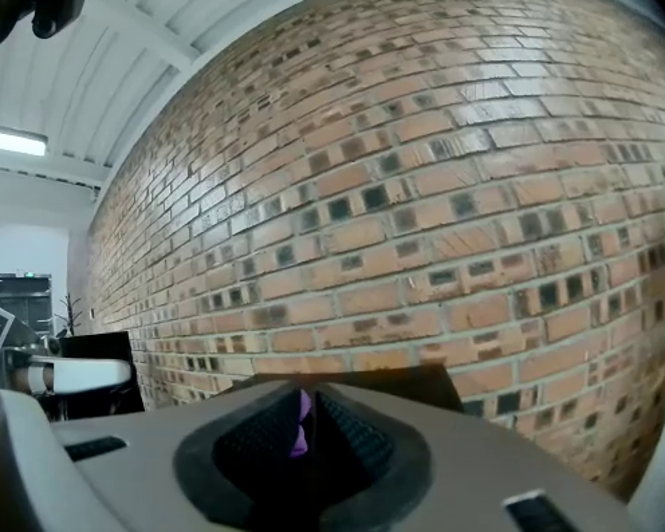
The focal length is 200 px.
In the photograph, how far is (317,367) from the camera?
0.39 meters

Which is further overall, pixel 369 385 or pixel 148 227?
pixel 148 227

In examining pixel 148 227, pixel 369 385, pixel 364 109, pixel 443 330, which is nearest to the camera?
pixel 369 385

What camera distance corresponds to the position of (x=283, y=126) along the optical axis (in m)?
0.47

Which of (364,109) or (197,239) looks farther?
(197,239)

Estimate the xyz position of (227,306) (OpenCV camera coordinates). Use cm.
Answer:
(-27.8, 10.5, 48.2)

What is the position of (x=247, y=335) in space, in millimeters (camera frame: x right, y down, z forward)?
(-210, 173, 453)

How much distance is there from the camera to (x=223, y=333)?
1.580 ft

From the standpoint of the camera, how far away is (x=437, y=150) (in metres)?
0.35

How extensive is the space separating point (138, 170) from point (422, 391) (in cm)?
154.9

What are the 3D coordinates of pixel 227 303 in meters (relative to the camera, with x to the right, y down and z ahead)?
(-0.278, 0.097, 0.483)

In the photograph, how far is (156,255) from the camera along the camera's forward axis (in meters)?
0.64

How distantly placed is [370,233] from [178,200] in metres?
0.69

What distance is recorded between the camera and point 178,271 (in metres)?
0.57

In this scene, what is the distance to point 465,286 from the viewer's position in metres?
0.32

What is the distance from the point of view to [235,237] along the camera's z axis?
0.49m

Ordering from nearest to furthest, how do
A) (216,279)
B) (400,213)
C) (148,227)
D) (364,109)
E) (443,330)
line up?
1. (443,330)
2. (400,213)
3. (364,109)
4. (216,279)
5. (148,227)

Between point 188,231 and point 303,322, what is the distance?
1.646ft

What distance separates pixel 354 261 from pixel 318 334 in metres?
0.16

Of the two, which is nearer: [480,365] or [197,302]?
[480,365]

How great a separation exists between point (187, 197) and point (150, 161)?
56.5cm

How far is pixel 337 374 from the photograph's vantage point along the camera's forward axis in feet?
1.18

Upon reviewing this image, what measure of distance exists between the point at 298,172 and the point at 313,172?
0.04 meters
